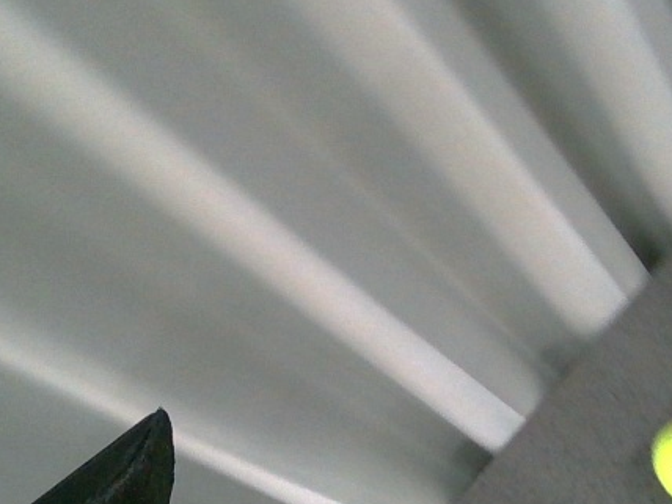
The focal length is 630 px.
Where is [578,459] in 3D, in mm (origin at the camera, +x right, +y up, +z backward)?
(222, -189, -548)

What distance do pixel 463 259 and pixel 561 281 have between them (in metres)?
0.104

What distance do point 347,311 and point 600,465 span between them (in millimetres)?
270

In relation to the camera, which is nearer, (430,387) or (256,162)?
(256,162)

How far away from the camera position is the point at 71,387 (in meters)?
0.420

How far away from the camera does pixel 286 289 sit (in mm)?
458

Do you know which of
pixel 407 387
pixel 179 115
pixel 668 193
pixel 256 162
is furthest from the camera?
pixel 668 193

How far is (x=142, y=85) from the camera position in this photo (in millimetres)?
383

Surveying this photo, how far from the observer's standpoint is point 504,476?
1.936 ft

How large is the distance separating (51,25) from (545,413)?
52.1cm

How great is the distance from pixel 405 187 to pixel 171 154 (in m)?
0.177

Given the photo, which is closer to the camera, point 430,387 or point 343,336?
point 343,336

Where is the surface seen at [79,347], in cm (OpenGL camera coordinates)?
(-16.9, -6.4, -41.6)

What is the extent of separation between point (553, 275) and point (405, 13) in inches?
10.62

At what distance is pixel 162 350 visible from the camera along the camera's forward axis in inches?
17.38

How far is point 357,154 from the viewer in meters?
0.460

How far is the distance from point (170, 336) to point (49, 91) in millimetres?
173

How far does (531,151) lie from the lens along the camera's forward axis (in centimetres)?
50.8

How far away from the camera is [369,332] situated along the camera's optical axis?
1.628 feet

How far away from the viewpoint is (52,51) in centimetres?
35.9

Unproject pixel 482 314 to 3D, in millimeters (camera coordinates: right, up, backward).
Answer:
(132, -57, -557)

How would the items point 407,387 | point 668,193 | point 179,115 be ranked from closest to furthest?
point 179,115 < point 407,387 < point 668,193

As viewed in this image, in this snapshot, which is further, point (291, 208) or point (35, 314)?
point (291, 208)
